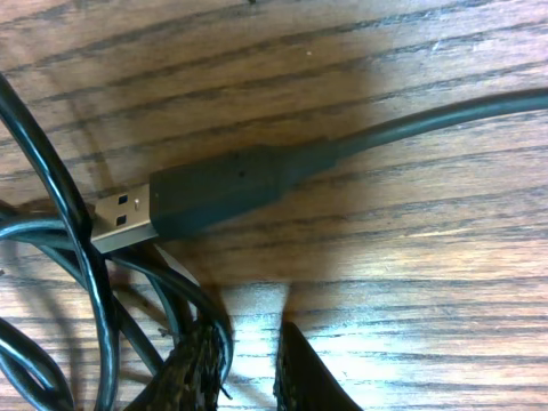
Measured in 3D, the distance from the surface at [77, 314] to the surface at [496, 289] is 4 inches.
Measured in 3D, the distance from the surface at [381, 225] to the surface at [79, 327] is 3 inches.
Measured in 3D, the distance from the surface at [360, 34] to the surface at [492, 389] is 4 inches.
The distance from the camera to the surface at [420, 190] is 3 inches.
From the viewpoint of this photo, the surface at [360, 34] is 3 inches away.
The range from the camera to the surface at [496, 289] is 4 inches.
